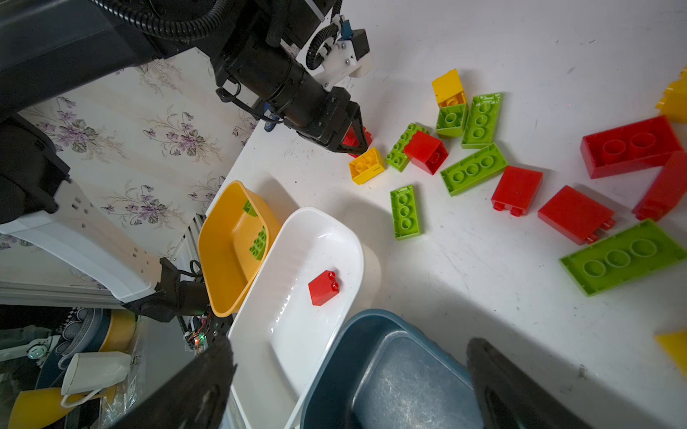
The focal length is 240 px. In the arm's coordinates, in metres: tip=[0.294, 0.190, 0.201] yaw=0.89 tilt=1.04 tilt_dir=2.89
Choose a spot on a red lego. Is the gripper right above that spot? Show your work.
Red lego: pixel (573, 213)
Where the gripper would land: (458, 338)
Error right in the picture ≈ 0.115 m
Error up in the picture ≈ 0.090 m
Picture right, in the arm's axes = (cos(yaw), sin(yaw)) = (cos(0.89), sin(0.89)) = (0.629, 0.777)
Picture up, in the arm's axes = (-sin(yaw), cos(yaw)) = (-0.777, 0.629)
Move = error right · picture right + error up · picture up = 0.115 · (0.629, 0.777) + 0.090 · (-0.777, 0.629) = (0.002, 0.146) m
Goal = tip + move = (0.294, 0.190) + (0.002, 0.146) = (0.296, 0.336) m
Distance to move = √(0.002² + 0.146²) = 0.146 m
Lined up (within 0.02 m)? 0.146 ≥ 0.02, so no
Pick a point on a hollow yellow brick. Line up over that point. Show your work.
Hollow yellow brick: pixel (366, 166)
Where the gripper would land: (458, 338)
Error right in the picture ≈ -0.085 m
Error up in the picture ≈ 0.217 m
Picture right, in the arm's axes = (cos(yaw), sin(yaw)) = (cos(0.89), sin(0.89)) = (0.629, 0.777)
Picture up, in the arm's axes = (-sin(yaw), cos(yaw)) = (-0.777, 0.629)
Move = error right · picture right + error up · picture up = -0.085 · (0.629, 0.777) + 0.217 · (-0.777, 0.629) = (-0.222, 0.070) m
Goal = tip + move = (0.294, 0.190) + (-0.222, 0.070) = (0.072, 0.260) m
Distance to move = √((-0.222)² + 0.070²) = 0.233 m
Lined up already (within 0.02 m)? 0.233 ≥ 0.02, so no
